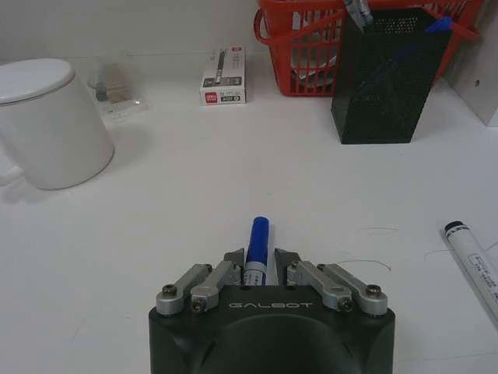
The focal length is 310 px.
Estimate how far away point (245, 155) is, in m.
0.317
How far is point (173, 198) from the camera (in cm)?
27.9
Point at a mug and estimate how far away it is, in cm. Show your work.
Location: (48, 124)
Edges: (16, 62), (78, 184)
Size in the image = √((78 - 16)² + (184 - 62)²) = 137 px
Real size ≈ 12.3 cm
Depth = focal length · real size / size in the image = 310 · 12.3 / 137 = 27.8 cm
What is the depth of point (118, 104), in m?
0.394
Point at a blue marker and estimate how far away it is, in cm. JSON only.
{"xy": [257, 242], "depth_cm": 21.9}
